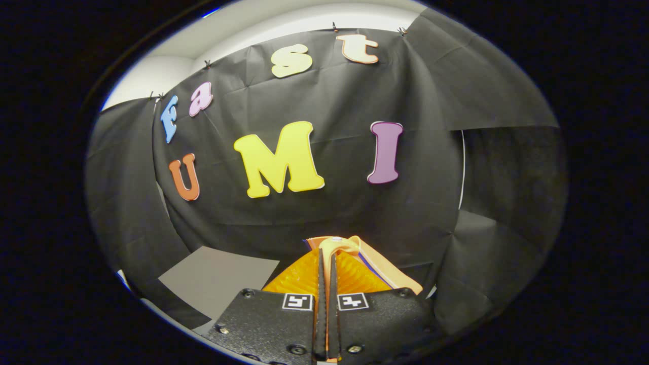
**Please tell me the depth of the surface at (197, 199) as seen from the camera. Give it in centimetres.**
76.7 centimetres

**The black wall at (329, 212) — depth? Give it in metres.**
0.739 metres

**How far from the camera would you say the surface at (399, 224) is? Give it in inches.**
29.5 inches

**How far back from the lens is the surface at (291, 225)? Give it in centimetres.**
76.7 centimetres

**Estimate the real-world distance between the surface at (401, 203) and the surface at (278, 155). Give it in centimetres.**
59.7 centimetres

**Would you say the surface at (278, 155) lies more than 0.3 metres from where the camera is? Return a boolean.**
True

